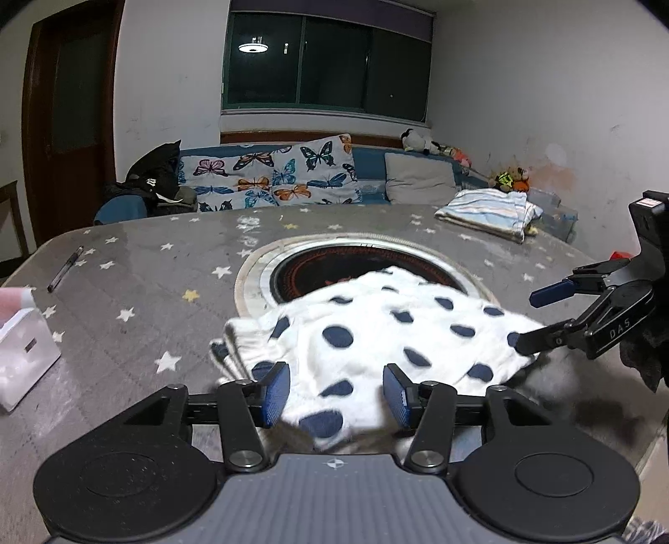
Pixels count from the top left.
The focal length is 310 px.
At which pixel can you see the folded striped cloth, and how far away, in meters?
(489, 211), 0.6 m
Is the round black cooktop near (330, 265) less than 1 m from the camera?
yes
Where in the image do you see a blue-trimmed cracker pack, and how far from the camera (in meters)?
I can't find the blue-trimmed cracker pack in this picture.
